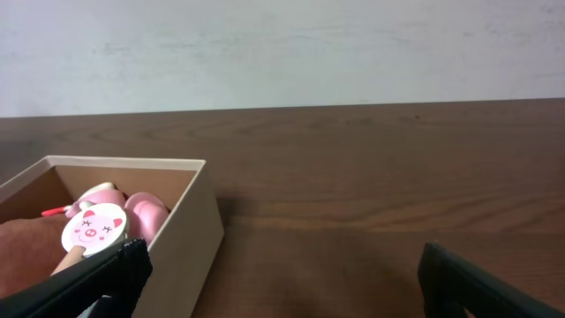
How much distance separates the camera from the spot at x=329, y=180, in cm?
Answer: 39.3
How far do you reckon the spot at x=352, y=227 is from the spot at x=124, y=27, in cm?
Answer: 55.8
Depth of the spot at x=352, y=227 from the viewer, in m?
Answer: 0.320
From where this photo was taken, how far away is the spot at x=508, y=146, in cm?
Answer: 42.9
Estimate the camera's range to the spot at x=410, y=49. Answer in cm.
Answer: 53.4
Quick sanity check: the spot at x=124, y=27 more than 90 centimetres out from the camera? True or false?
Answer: false
